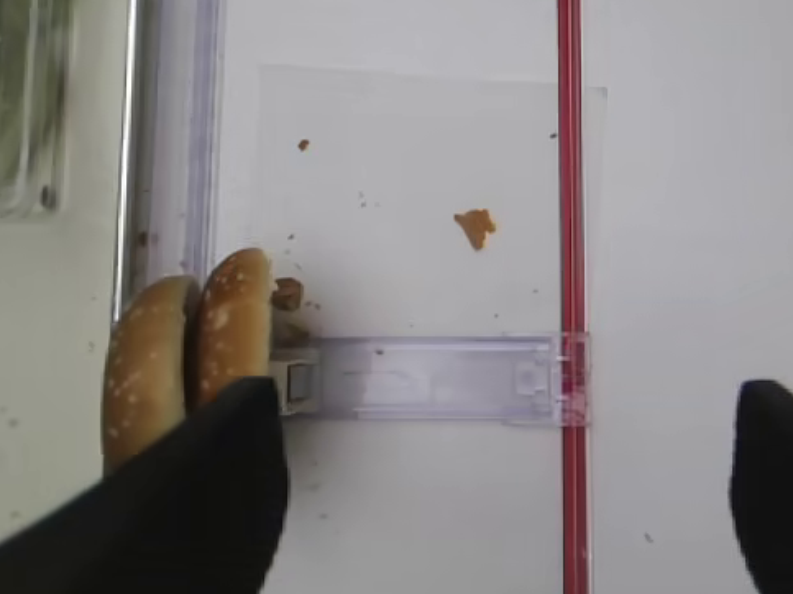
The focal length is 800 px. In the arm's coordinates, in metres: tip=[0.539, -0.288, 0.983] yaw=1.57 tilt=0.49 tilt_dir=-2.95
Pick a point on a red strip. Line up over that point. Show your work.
Red strip: pixel (568, 2)
Spot straight below the gripper: (558, 349)
Error right in the image ≈ 0.004 m
Error up in the image ≈ 0.155 m
Image right, in the arm's axes = (cos(yaw), sin(yaw)) = (cos(1.57), sin(1.57)) = (0.001, 1.000)
Image up, in the arm's axes = (-sin(yaw), cos(yaw)) = (-1.000, 0.001)
Move = error right × image right + error up × image up = 0.004 × (0.001, 1.000) + 0.155 × (-1.000, 0.001) = (-0.155, 0.004) m
New position = tip + move = (0.539, -0.288) + (-0.155, 0.004) = (0.384, -0.284) m
Distance to move = √((-0.155)² + 0.004²) = 0.155 m
Already lined up (within 0.02 m)? 0.155 ≥ 0.02, so no
